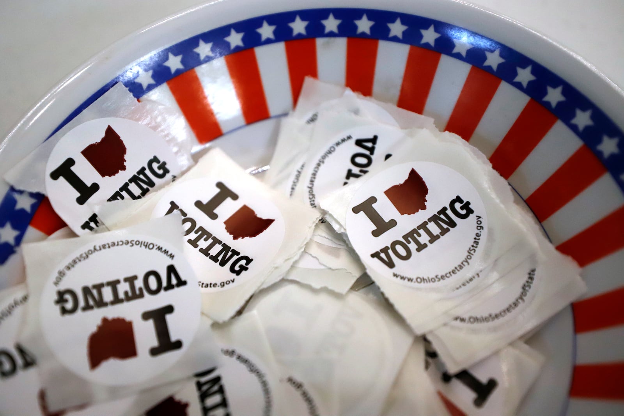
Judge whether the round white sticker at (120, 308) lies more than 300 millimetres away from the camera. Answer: nope
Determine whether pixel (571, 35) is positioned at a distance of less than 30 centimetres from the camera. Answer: yep
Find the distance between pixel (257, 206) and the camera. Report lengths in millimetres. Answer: 168 millimetres
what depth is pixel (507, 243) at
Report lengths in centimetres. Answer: 15.3 centimetres
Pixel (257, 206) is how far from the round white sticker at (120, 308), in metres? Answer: 0.055 metres
